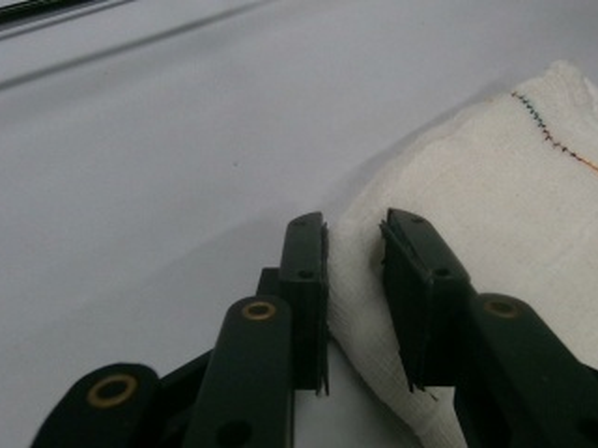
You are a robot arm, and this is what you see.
Q: How far does the surface at 322,99 lie from the point of view of this shot? In inches, please.
A: Around 5.7 in
Q: Locate the cloth with one point. (Use absent if it's out of view.)
A: 552,204
Q: How far off is the surface at 232,228 from whoever took this picture? In inches, please.
A: Around 4.6 in
